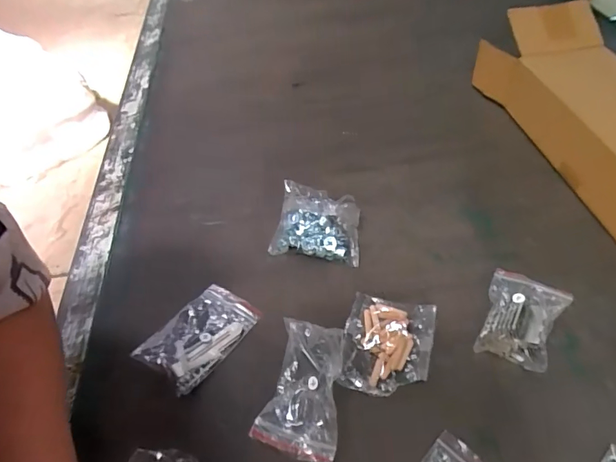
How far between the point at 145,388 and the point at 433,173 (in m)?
0.41

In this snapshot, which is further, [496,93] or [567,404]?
[496,93]

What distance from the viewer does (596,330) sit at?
38.8cm

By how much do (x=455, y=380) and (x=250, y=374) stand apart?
0.583ft

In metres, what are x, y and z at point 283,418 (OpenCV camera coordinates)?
(-0.019, 0.150, 0.350)

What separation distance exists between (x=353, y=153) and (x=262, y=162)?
0.12 m

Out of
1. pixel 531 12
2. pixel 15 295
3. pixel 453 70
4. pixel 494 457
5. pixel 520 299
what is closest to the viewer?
pixel 15 295

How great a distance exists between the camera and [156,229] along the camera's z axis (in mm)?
525

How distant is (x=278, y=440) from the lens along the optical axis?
0.34 metres

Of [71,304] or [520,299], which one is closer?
[520,299]

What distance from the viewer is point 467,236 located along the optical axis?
46.9 cm

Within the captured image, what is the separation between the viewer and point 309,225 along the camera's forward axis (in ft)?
1.53

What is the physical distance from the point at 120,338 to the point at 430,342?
0.29 m

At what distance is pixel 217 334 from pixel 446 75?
0.66 meters

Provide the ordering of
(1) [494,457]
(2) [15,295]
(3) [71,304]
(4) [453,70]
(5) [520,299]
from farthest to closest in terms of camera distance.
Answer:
(4) [453,70] > (3) [71,304] > (5) [520,299] > (1) [494,457] > (2) [15,295]

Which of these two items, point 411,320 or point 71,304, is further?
point 71,304

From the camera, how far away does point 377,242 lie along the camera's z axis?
47.8 centimetres

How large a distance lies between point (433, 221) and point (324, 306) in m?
0.17

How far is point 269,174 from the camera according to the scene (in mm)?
559

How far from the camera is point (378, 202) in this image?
0.53 meters

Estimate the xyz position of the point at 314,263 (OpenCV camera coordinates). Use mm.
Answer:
(7, 35, 464)

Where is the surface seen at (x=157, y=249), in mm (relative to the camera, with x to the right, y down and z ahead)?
(-174, 21, 506)

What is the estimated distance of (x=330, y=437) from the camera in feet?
1.11
